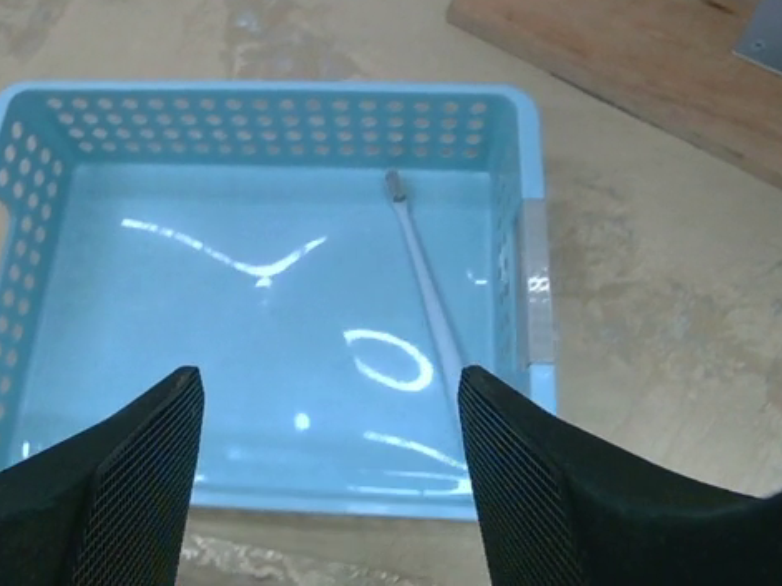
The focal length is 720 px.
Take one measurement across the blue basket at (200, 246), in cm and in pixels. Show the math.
Actual size ≈ 21.1 cm
Opposite edges: (219, 507), (235, 83)
Size in the image = sqrt((235 - 219)^2 + (507 - 83)^2) = 424 px
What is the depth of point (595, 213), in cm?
43.0
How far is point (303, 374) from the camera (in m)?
0.402
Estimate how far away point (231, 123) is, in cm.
41.7
